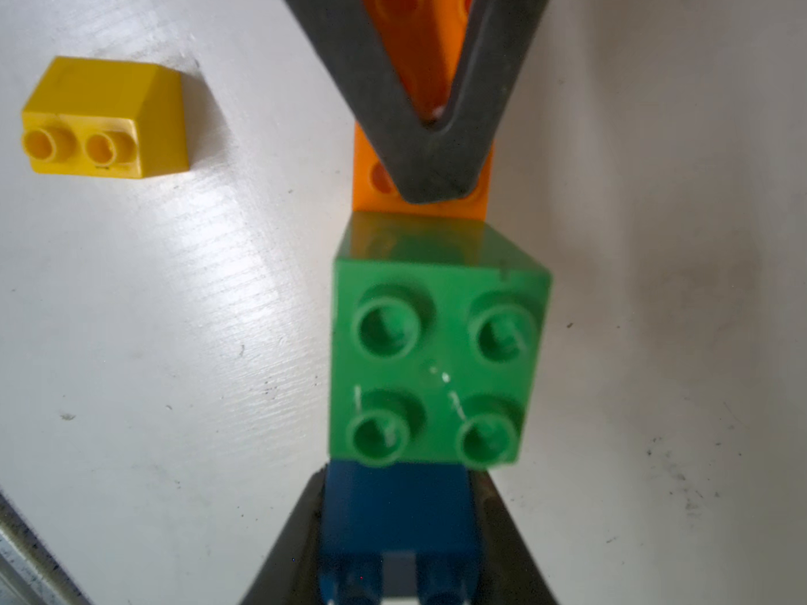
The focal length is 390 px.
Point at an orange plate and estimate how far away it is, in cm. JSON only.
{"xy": [417, 13], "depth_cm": 7.5}
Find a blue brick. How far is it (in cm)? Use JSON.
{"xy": [397, 503], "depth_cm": 7.8}
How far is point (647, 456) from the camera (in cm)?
19.3
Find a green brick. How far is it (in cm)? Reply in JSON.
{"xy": [433, 354], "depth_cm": 5.9}
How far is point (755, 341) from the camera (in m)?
0.177
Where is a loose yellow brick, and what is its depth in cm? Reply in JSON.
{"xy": [104, 119], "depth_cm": 10.9}
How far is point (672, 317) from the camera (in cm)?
17.0
